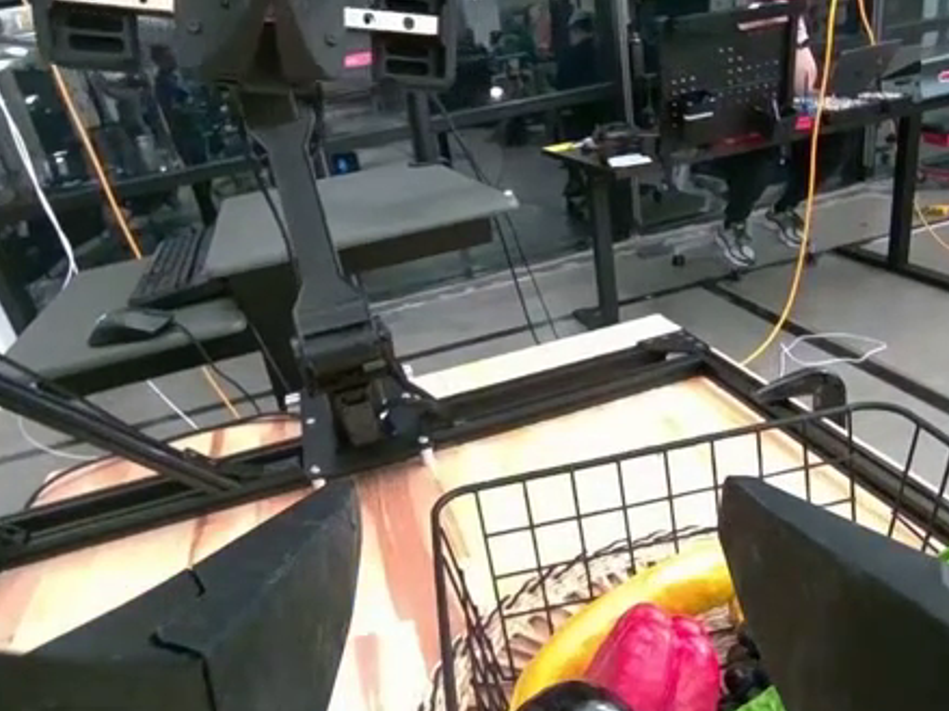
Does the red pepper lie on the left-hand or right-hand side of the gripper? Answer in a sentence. For alignment with the red pepper, the direction of travel is right.
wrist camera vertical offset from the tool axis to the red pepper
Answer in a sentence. In tool coordinates, the vertical delta from the gripper's pointing axis to the red pepper is 18.6 cm down.
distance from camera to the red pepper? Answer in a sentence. Relative to the camera, the red pepper sits at a depth of 33.0 cm.
